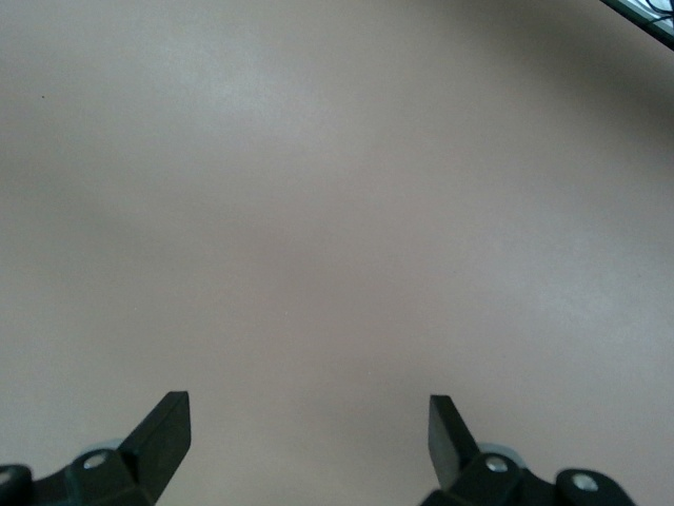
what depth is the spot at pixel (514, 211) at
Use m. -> 0.506 meters.
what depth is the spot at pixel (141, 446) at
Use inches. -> 4.5 inches.
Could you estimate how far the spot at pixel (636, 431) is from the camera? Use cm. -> 52.8 centimeters.
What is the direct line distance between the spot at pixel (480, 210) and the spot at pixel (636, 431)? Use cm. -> 35.7 centimeters.
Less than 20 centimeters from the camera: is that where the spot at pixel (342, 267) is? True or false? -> False.
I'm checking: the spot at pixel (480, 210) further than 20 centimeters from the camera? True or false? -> True.
